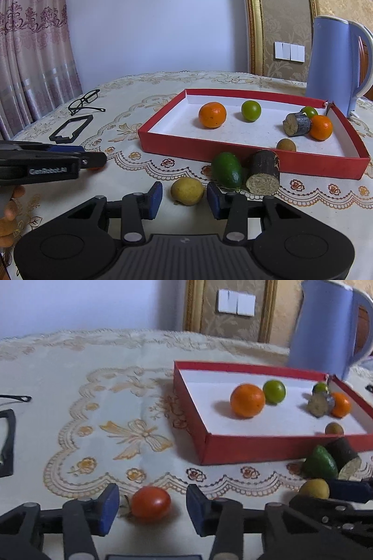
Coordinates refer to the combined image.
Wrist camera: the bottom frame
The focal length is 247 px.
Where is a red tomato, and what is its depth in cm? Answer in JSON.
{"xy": [150, 503], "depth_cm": 15.4}
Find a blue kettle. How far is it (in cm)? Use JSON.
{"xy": [330, 326], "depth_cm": 36.9}
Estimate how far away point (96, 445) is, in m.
0.235
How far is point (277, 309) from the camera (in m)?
0.929
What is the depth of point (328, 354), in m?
0.395
